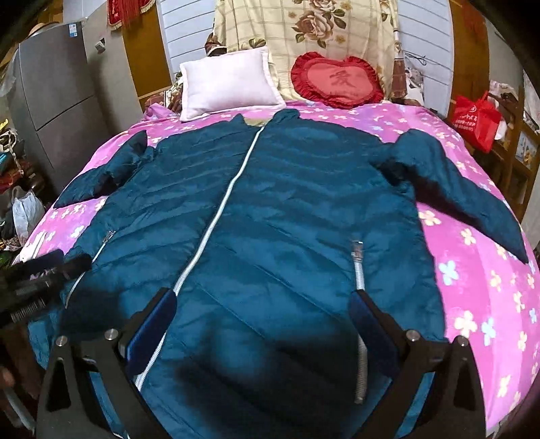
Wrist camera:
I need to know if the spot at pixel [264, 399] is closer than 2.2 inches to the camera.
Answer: no
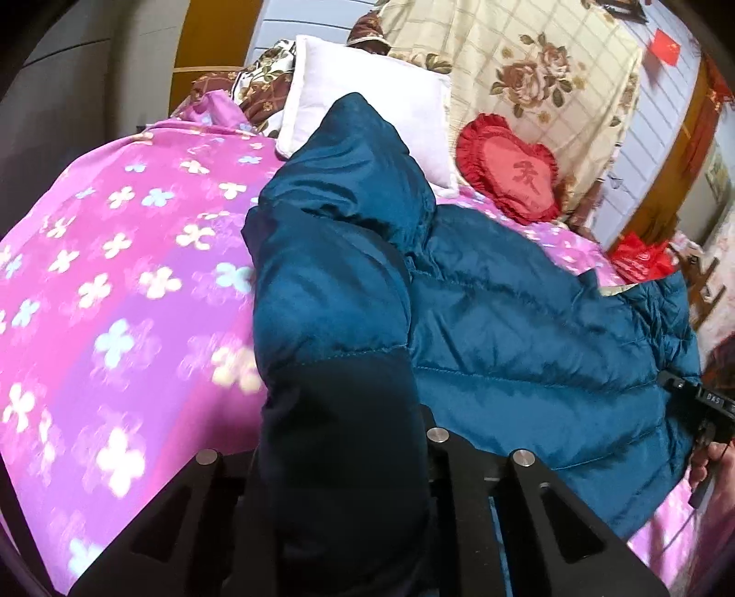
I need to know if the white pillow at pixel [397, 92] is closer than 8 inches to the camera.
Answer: no
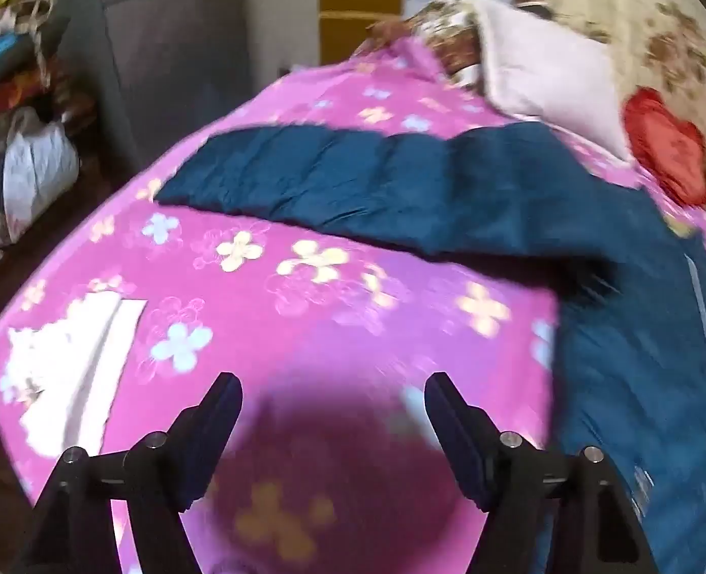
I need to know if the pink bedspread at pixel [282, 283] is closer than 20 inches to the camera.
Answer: yes
